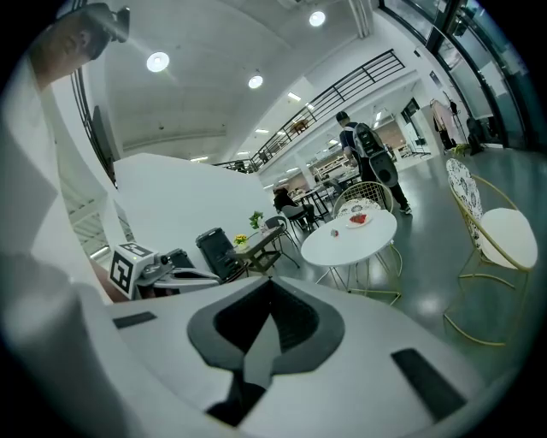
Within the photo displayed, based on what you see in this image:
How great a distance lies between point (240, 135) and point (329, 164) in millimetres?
4174

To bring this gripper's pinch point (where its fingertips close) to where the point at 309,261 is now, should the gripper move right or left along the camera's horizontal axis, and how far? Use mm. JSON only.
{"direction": "right", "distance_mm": 173}

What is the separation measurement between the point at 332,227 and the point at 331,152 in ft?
16.23

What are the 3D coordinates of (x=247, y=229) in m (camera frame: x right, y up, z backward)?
(-0.720, -0.384, -3.630)

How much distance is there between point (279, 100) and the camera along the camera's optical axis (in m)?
4.19

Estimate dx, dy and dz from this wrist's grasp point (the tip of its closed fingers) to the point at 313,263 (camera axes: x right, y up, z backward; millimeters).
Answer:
(181, -148, -418)

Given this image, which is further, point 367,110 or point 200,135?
point 200,135

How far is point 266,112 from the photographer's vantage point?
14.224 ft

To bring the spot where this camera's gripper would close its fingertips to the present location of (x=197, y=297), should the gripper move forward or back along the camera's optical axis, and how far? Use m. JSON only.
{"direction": "back", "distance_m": 0.047}

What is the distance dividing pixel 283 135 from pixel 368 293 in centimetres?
609.0

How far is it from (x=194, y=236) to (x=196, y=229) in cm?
16.0

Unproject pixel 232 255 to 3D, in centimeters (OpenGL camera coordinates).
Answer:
(-49.1, -48.3, -152.0)

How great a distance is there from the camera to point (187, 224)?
2.50 m

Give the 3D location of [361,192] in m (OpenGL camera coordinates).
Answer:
(0.872, 0.239, -1.120)

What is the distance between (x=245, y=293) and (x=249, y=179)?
4730 mm

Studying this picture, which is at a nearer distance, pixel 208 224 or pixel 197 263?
pixel 197 263

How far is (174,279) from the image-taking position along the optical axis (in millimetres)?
165

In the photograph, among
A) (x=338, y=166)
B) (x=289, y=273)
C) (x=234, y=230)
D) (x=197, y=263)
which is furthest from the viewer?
(x=338, y=166)

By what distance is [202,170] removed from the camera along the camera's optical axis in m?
3.23

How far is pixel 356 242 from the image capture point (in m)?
0.47

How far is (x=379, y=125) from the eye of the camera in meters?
3.44

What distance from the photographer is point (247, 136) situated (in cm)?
530.1

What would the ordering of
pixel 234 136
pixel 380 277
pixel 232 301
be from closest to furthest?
pixel 232 301
pixel 380 277
pixel 234 136

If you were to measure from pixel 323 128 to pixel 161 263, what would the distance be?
5.44 metres

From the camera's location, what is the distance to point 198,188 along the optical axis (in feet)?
9.75

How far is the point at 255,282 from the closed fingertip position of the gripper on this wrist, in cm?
1.4

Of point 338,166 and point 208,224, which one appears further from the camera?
point 338,166
